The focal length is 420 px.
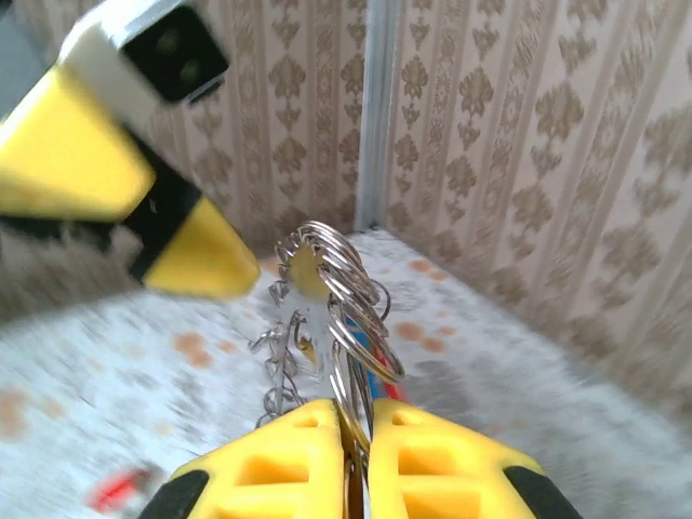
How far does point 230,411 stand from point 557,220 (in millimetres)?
488

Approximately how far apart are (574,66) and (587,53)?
19mm

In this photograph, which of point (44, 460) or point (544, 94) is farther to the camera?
point (544, 94)

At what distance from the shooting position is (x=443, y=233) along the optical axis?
0.78 meters

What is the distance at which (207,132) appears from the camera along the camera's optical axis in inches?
26.85

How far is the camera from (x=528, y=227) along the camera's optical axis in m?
0.62

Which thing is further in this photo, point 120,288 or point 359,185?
point 359,185

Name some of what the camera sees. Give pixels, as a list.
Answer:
- ring [310,283]

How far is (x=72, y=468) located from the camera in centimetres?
41.2

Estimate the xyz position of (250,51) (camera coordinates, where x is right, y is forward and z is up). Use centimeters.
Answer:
(-15.6, 66.2, 32.8)

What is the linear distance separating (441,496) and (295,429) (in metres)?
0.03

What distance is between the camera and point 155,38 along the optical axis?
18.3cm

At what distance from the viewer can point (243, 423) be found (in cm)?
46.5

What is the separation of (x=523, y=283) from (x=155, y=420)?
54.0 centimetres

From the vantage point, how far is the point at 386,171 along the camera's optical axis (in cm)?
87.7

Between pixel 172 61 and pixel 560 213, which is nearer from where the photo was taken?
pixel 172 61

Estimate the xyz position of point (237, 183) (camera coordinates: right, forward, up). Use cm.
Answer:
(-19.9, 75.1, 13.5)

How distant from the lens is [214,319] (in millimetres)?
614
